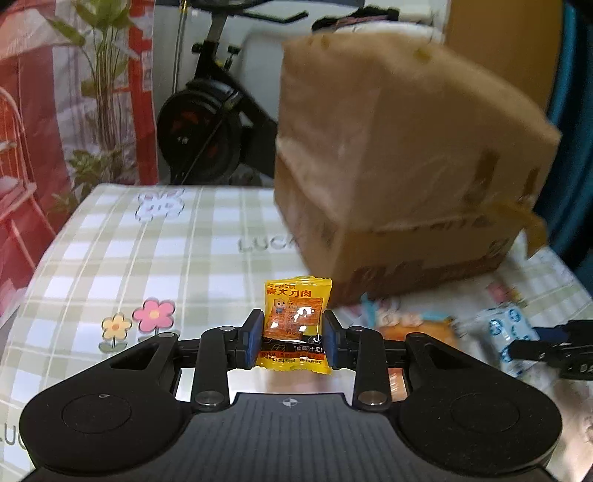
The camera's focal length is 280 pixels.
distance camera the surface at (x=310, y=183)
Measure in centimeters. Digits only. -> 23.1
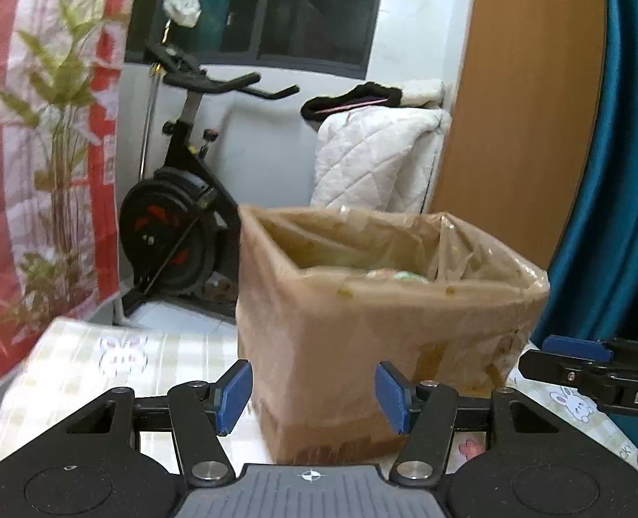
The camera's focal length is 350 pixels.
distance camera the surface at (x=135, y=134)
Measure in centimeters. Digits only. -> 132.6
